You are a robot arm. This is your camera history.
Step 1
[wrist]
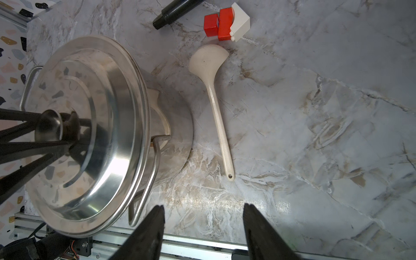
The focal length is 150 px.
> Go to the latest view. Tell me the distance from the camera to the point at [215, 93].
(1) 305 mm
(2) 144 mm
(1) 305 mm
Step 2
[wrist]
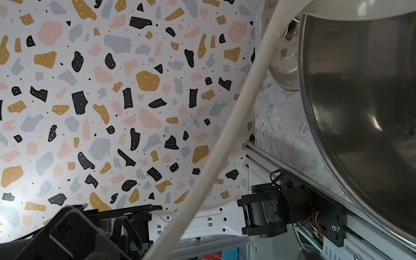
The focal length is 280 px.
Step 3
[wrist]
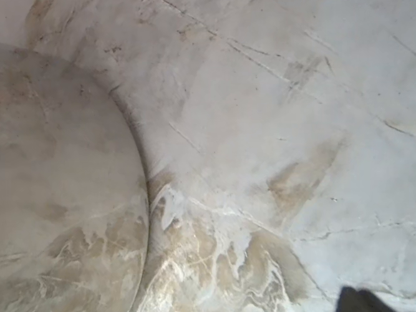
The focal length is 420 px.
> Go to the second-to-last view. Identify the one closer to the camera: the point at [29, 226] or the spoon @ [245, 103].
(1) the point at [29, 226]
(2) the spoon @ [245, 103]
(2) the spoon @ [245, 103]
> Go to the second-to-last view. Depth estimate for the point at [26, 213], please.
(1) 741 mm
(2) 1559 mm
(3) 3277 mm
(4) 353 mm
(1) 741 mm
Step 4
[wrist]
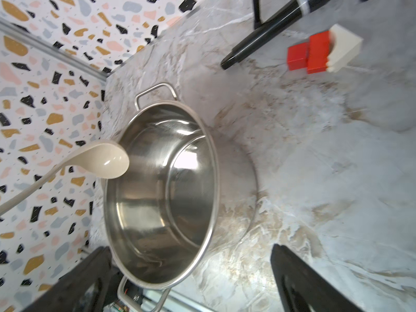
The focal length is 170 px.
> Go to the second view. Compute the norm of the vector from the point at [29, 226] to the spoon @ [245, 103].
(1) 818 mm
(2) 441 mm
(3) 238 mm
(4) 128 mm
(1) 818 mm
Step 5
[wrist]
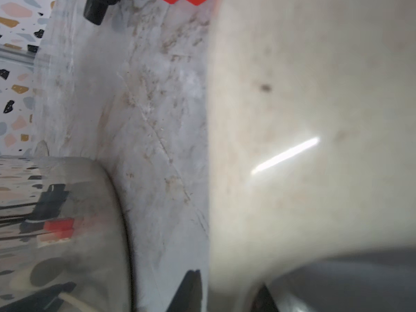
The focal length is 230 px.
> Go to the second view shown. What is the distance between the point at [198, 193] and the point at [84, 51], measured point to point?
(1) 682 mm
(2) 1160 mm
(1) 682 mm
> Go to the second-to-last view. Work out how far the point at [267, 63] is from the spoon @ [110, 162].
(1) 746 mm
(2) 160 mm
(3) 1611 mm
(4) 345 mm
(4) 345 mm
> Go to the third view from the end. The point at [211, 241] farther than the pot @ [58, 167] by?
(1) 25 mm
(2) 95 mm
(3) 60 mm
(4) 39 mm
(2) 95 mm
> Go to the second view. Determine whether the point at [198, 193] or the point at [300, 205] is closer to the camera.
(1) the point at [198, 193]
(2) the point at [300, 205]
(1) the point at [198, 193]
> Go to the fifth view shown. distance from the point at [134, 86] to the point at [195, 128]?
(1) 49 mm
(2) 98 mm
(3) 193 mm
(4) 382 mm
(2) 98 mm
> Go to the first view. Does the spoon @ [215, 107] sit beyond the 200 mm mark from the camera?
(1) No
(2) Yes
(2) Yes
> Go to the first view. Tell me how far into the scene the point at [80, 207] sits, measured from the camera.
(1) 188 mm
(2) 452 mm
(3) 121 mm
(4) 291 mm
(1) 188 mm
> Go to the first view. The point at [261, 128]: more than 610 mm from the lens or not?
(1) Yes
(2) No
(2) No
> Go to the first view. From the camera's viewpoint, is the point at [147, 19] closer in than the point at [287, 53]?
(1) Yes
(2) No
(2) No
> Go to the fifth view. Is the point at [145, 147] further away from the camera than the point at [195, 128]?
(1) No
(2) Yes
(2) Yes
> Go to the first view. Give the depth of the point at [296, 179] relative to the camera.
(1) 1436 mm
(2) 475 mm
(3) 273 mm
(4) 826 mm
(3) 273 mm
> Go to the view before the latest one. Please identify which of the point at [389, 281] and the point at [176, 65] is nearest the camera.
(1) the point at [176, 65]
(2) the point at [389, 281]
(2) the point at [389, 281]
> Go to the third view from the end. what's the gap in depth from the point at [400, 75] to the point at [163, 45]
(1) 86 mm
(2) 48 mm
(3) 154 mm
(2) 48 mm
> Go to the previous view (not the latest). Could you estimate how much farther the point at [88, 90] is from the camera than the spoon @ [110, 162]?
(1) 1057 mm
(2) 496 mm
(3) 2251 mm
(2) 496 mm
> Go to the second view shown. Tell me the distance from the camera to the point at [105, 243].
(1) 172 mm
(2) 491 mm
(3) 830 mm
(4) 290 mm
(1) 172 mm
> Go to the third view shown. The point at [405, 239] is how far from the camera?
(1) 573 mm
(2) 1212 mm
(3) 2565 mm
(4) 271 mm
(4) 271 mm
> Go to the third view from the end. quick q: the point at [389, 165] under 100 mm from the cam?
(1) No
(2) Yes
(1) No
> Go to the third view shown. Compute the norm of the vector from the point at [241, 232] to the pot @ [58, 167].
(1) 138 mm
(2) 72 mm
(1) 138 mm
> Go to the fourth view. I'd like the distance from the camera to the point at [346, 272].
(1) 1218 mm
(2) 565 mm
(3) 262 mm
(3) 262 mm
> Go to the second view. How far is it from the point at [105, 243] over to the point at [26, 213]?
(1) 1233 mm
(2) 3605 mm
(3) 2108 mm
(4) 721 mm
(4) 721 mm
